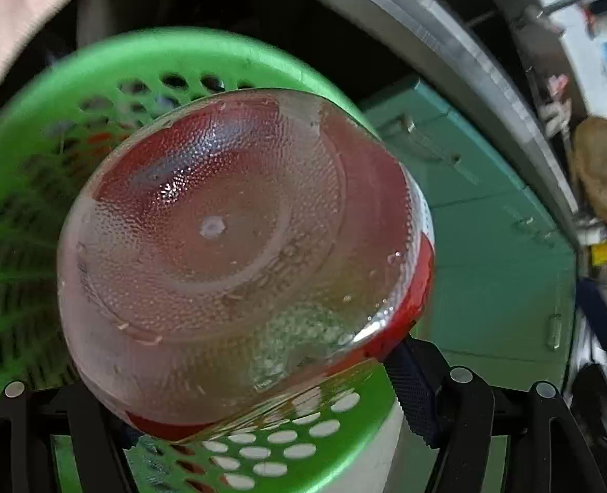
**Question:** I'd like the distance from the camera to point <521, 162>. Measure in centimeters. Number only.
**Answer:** 36.6

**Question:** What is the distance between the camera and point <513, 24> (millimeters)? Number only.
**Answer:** 511

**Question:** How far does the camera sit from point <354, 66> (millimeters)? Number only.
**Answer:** 269

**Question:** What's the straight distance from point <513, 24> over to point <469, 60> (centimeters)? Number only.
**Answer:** 55.0

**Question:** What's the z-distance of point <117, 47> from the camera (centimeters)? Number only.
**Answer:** 10.6

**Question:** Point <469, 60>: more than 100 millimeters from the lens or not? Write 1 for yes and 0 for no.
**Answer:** 1

